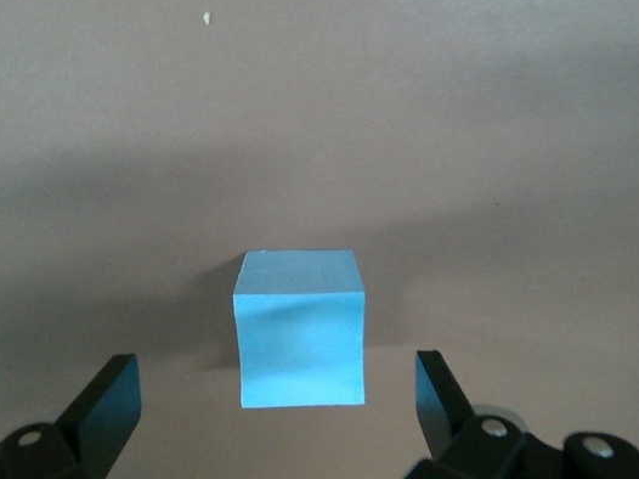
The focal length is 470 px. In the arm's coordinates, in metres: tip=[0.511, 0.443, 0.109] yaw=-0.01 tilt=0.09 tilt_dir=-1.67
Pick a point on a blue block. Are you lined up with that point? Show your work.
Blue block: at (299, 327)
Going straight down, the gripper lands at: (284, 304)
Offset right in the picture ≈ 0.006 m
Offset up in the picture ≈ -0.011 m
Picture right, in the arm's axes = (cos(yaw), sin(yaw)) = (cos(-0.01), sin(-0.01)) = (1.000, -0.010)
Picture up, in the arm's axes = (-sin(yaw), cos(yaw)) = (0.010, 1.000)
Move = offset right × picture right + offset up × picture up = 0.006 × (1.000, -0.010) + (-0.011) × (0.010, 1.000) = (0.006, -0.011) m
Target = tip + move = (0.511, 0.443) + (0.006, -0.011) = (0.517, 0.432) m
Length of the move = √(0.006² + (-0.011)²) = 0.013 m
Lined up (within 0.02 m)? 0.013 < 0.02, so yes
